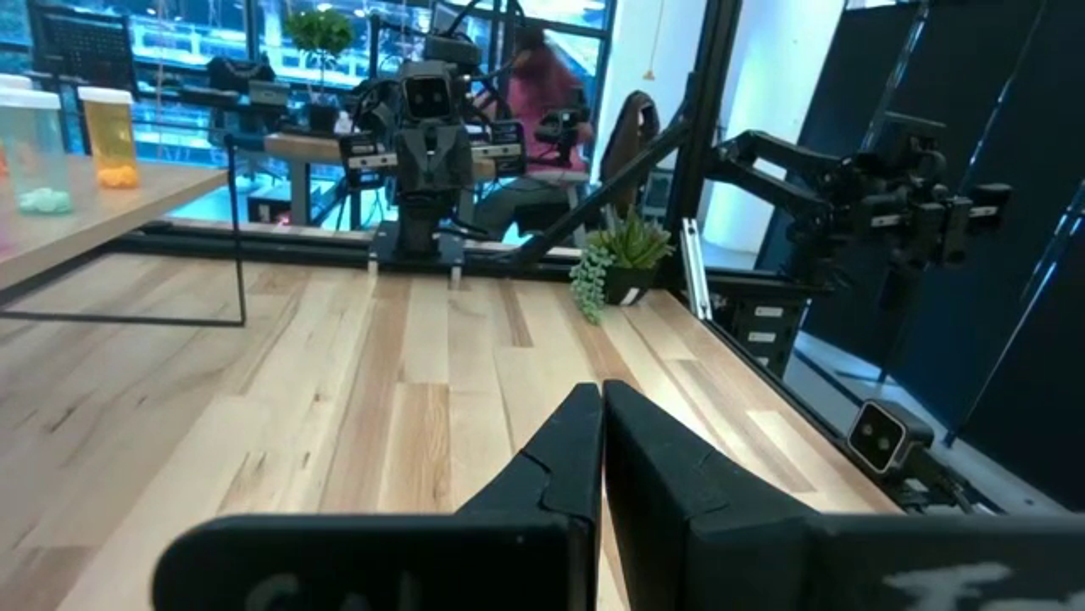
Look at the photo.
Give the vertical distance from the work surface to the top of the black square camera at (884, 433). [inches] 2.3
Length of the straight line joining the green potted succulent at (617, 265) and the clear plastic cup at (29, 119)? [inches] 21.5
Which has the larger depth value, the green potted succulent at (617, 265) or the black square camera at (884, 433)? green potted succulent
